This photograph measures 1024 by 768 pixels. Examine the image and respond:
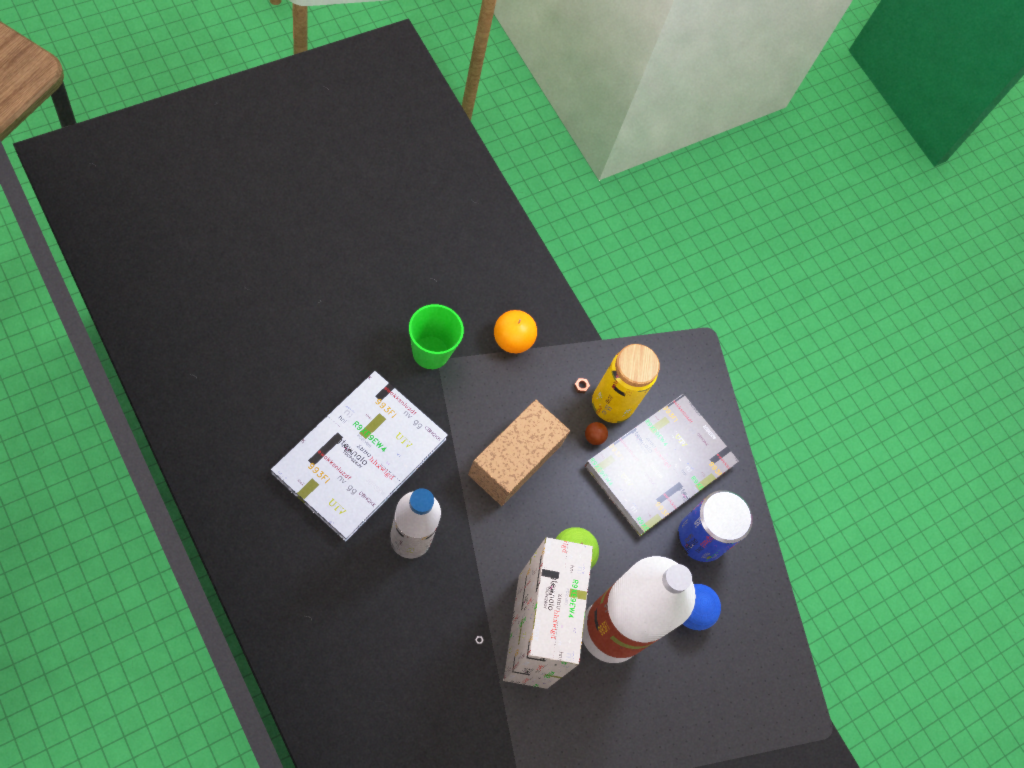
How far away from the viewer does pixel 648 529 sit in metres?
1.609

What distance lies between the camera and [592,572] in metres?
1.572

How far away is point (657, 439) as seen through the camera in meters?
1.643

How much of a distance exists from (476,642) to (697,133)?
156.5 centimetres

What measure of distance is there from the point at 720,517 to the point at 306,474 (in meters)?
0.565

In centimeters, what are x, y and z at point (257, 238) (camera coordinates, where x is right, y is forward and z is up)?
(-38.2, 169.2, 21.8)

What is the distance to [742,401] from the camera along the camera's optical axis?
2.455 meters

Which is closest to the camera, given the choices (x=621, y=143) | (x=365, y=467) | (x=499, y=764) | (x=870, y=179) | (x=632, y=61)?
(x=499, y=764)

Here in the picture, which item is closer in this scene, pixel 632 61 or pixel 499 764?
pixel 499 764

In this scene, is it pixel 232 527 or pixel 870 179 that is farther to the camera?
pixel 870 179

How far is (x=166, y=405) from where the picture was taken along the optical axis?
1568 millimetres

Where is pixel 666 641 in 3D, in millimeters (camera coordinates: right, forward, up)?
(212, 1551, -354)

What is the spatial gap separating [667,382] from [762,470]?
77.4cm

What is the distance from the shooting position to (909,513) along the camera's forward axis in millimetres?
2415

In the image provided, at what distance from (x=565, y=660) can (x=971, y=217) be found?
6.331 ft

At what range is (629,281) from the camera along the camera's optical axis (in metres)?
2.528

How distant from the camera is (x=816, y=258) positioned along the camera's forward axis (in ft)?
8.645
